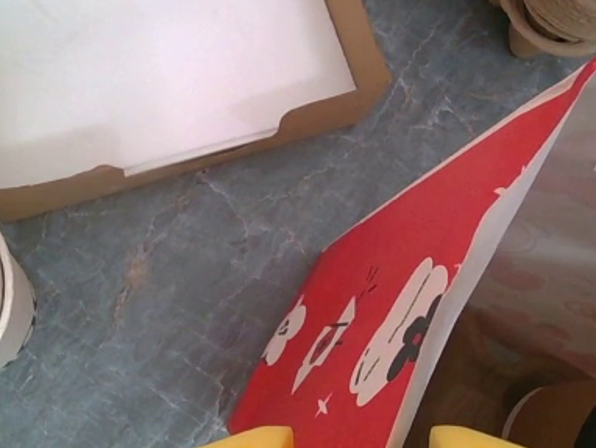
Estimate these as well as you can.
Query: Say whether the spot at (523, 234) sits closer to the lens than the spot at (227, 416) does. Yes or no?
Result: yes
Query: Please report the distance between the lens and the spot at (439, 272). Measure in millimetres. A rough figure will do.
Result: That's 112mm.
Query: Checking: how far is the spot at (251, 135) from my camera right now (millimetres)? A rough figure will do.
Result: Somewhere near 335mm.
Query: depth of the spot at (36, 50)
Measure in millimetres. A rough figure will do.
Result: 326mm, roughly.
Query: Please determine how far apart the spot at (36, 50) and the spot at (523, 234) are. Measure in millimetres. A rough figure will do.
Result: I'd say 259mm.
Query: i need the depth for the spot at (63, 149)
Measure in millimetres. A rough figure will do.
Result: Roughly 320mm from the viewpoint.
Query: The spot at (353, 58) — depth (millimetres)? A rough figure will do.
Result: Estimated at 349mm.
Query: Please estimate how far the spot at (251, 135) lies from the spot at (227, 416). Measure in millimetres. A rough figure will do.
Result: Best guess: 149mm.
